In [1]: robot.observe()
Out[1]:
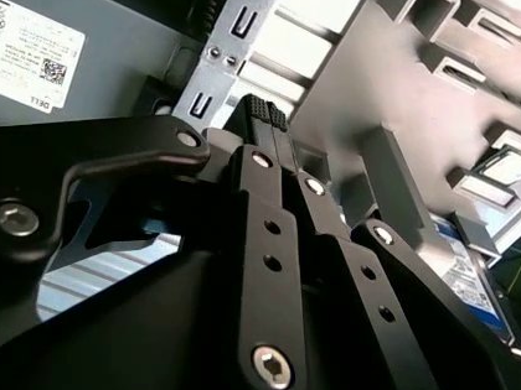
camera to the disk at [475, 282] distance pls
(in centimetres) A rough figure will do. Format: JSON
{"result_cm": 38}
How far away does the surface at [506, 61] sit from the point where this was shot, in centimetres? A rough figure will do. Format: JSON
{"result_cm": 36}
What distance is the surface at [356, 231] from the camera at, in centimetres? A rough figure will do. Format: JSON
{"result_cm": 12}
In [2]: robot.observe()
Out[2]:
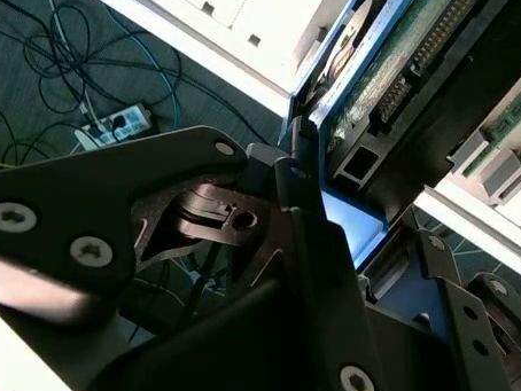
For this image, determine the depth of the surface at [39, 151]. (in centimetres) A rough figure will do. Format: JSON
{"result_cm": 146}
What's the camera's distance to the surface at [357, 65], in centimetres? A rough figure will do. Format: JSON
{"result_cm": 15}
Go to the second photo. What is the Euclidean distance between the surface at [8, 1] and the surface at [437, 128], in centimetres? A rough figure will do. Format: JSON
{"result_cm": 141}
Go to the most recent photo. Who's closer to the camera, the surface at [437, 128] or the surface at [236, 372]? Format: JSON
{"result": "surface at [236, 372]"}
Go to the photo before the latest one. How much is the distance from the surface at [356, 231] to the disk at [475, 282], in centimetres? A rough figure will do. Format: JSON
{"result_cm": 30}
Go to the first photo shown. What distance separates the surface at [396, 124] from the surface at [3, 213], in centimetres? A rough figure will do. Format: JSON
{"result_cm": 36}
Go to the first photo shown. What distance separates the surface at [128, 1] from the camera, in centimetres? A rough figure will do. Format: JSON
{"result_cm": 19}
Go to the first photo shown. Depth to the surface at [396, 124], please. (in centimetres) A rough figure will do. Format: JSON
{"result_cm": 39}
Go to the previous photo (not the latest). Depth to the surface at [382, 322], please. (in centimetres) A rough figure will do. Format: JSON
{"result_cm": 9}
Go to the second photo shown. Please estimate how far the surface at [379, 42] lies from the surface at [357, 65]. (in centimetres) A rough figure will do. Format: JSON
{"result_cm": 1}
